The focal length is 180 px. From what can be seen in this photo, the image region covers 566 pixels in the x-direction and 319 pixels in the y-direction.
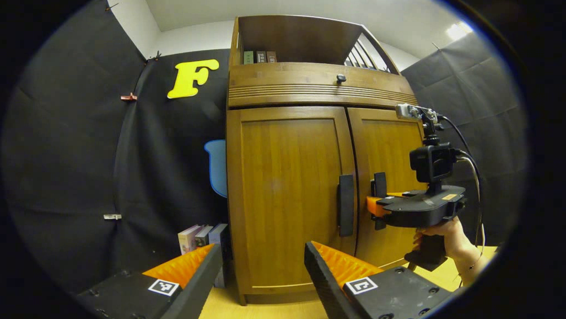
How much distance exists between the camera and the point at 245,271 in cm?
32.7

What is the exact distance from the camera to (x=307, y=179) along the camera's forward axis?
371 mm

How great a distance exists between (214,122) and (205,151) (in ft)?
0.563

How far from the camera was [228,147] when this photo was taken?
35.6 centimetres

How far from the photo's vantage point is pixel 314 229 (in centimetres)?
35.8

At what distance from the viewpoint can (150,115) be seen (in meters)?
0.713

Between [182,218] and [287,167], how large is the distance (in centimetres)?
66.3

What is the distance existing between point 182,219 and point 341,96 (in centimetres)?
86.1

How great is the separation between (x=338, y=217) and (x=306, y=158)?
0.548ft

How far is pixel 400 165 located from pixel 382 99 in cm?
20.8

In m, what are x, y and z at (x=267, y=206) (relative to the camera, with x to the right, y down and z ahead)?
(-0.032, 0.110, 0.354)

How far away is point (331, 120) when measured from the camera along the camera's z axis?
0.392m

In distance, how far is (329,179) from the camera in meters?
0.375

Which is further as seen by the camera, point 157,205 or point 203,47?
point 203,47

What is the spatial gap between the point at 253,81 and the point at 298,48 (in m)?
0.595

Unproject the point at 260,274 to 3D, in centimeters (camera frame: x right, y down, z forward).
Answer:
(-4.2, 30.9, 33.3)

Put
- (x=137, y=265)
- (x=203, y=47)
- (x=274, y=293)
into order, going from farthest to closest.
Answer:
(x=203, y=47) > (x=137, y=265) > (x=274, y=293)

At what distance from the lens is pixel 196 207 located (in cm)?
73.1

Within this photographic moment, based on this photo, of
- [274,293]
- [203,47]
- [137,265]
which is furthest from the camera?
[203,47]

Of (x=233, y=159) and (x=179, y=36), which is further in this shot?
(x=179, y=36)

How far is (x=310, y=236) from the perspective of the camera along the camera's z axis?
1.166ft

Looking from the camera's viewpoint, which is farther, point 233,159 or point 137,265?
point 137,265

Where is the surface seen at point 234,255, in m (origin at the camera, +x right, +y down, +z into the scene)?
(-0.101, 0.245, 0.329)
